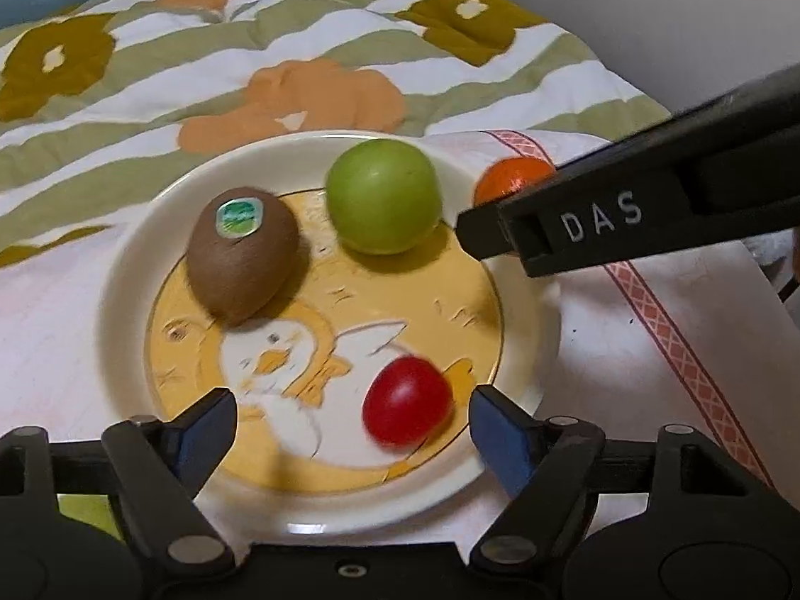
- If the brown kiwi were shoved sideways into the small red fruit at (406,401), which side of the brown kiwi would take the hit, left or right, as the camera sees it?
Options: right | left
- right
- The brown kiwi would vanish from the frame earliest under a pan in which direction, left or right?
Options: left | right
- right
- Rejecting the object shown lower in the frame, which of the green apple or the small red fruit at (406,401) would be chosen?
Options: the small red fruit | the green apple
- the green apple
